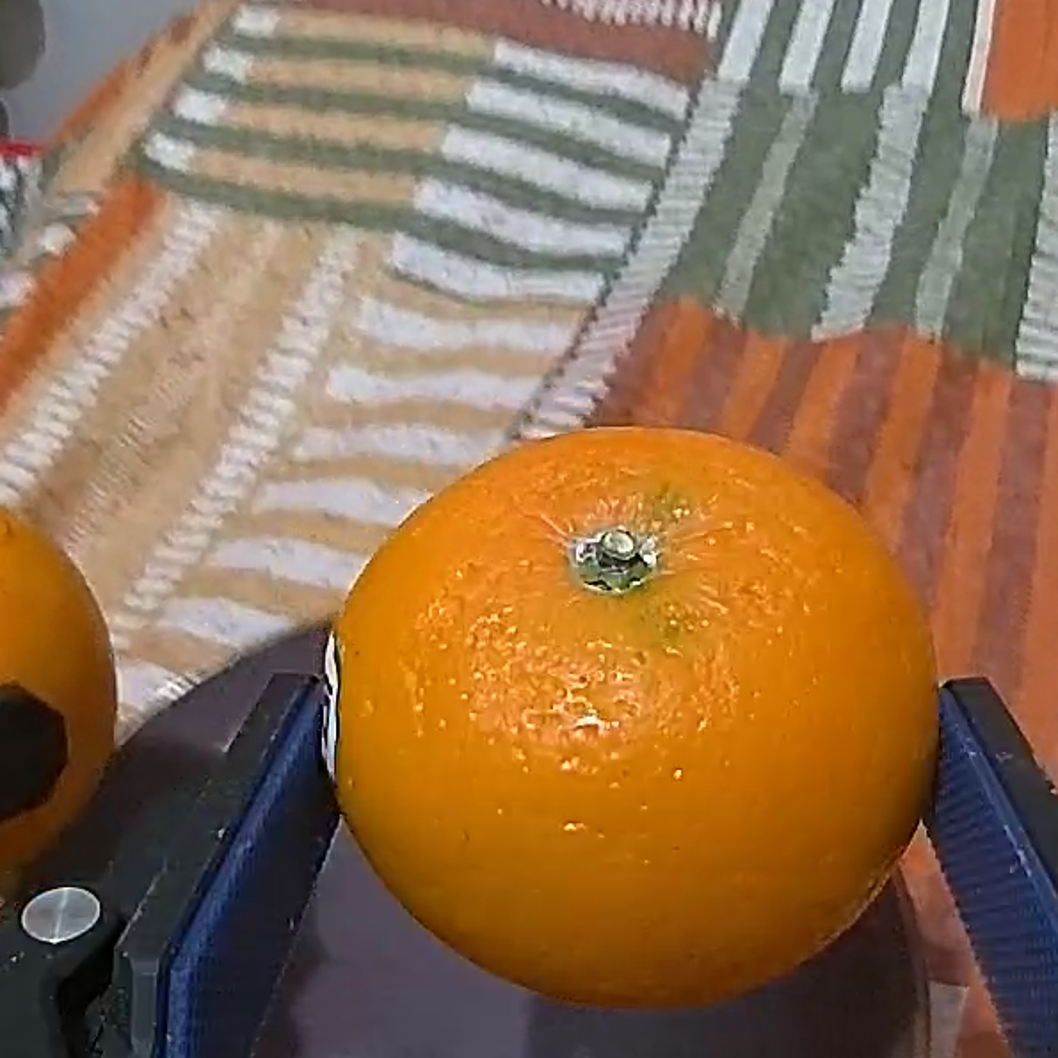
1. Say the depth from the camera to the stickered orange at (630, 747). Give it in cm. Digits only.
9.3
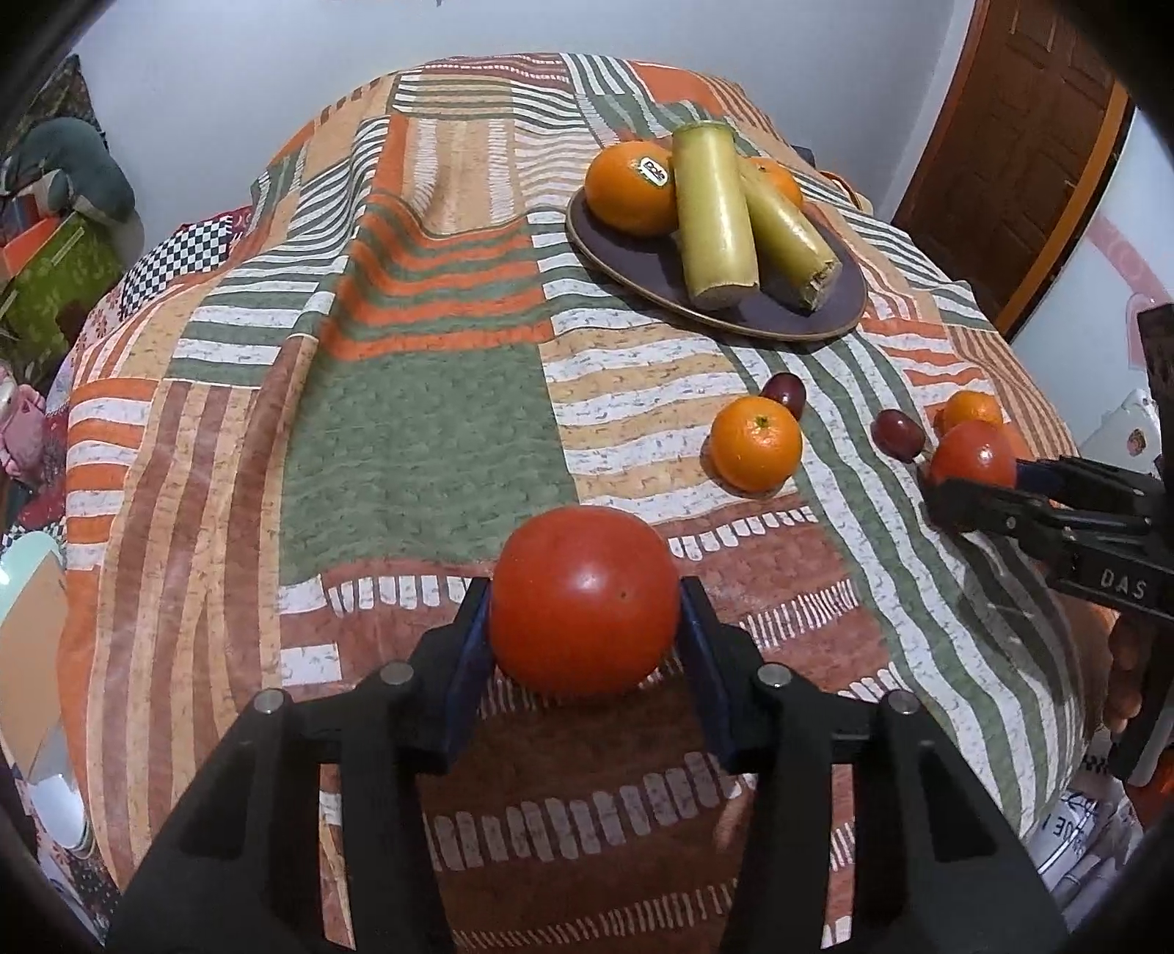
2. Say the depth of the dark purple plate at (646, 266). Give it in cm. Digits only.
22.3
